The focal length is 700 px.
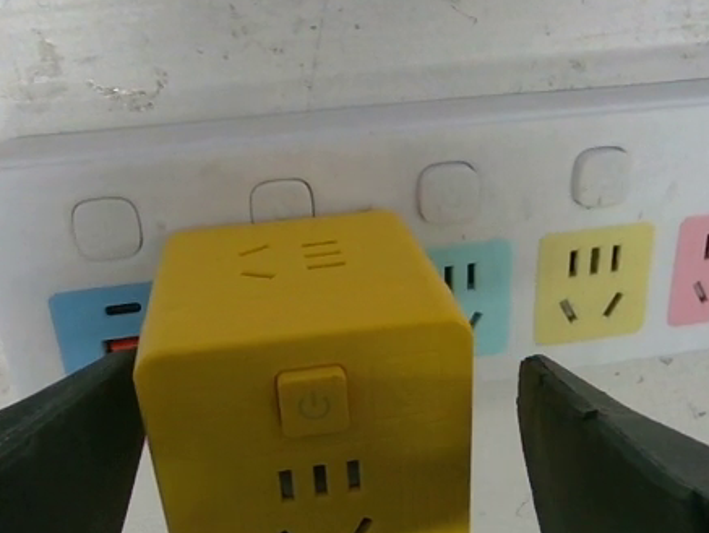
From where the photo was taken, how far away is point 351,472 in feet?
0.417

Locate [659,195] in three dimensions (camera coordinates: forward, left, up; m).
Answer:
(0.190, -0.083, 0.019)

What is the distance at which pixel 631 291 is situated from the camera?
0.200m

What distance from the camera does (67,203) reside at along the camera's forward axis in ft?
0.546

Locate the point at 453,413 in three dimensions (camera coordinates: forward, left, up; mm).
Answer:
(125, -18, -26)

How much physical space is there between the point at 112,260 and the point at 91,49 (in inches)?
2.14

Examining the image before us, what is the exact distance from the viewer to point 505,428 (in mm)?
248

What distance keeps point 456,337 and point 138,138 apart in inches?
3.95

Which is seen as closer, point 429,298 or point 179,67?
point 429,298

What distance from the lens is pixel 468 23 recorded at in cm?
19.4

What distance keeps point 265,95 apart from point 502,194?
6.9 centimetres

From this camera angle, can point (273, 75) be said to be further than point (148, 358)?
Yes

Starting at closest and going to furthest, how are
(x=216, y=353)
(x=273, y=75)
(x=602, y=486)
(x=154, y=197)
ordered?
(x=602, y=486), (x=216, y=353), (x=154, y=197), (x=273, y=75)

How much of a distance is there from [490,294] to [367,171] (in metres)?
0.049

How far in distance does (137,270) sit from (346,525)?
8.4cm

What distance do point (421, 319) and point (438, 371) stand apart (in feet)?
0.033

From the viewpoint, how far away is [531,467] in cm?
13.6

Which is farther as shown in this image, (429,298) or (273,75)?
(273,75)

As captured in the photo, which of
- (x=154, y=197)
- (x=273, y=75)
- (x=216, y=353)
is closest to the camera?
(x=216, y=353)

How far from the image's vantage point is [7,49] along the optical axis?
6.91 inches

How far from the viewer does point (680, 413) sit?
0.854ft

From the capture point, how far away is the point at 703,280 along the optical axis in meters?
0.202

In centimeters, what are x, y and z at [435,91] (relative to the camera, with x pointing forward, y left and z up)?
(19.9, -2.3, 4.9)
